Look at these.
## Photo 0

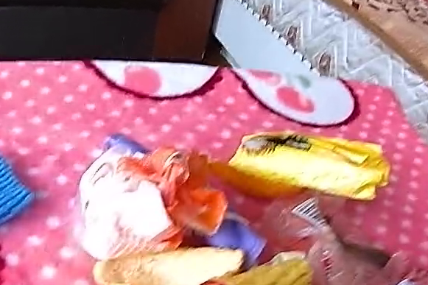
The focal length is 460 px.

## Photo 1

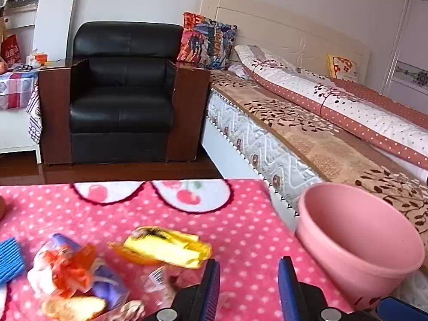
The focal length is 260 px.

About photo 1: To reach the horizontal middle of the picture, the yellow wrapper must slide right.
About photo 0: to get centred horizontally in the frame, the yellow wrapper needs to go left.
